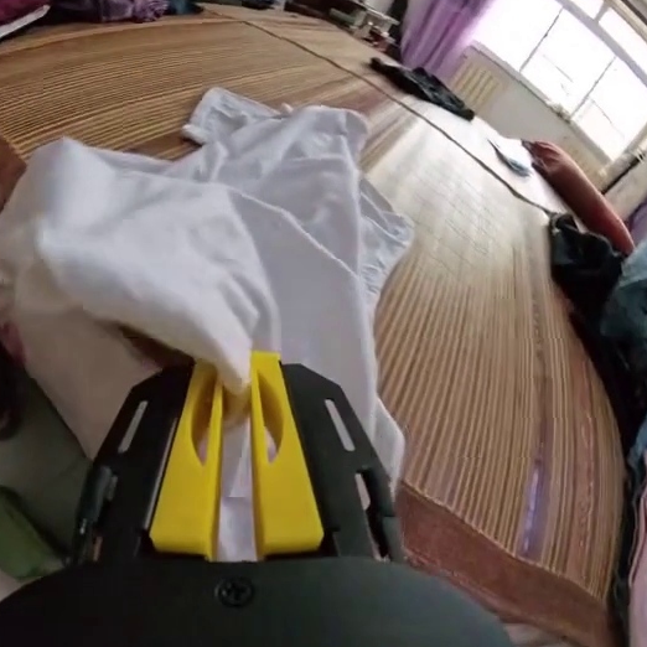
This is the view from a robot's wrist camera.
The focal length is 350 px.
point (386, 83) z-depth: 124.0 cm
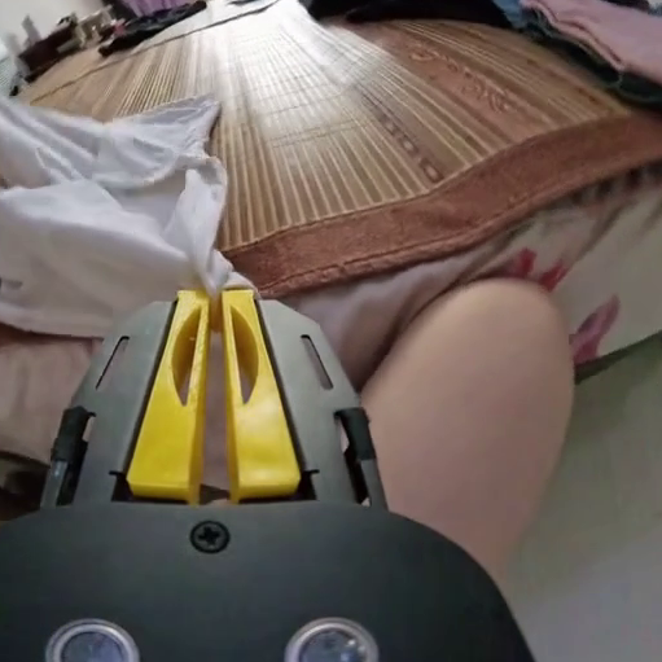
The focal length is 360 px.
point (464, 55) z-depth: 42.0 cm
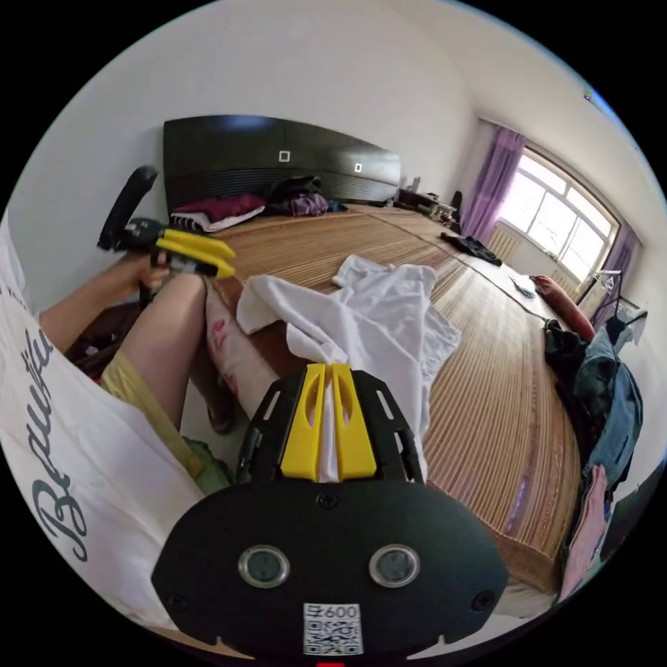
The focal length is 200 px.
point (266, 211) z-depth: 103.4 cm
